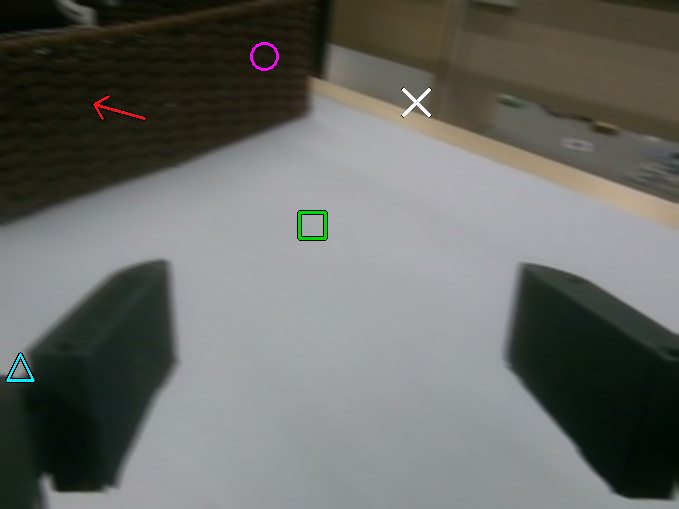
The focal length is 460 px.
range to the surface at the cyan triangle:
227 mm
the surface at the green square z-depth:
353 mm
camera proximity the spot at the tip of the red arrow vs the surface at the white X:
the spot at the tip of the red arrow
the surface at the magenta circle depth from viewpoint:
438 mm
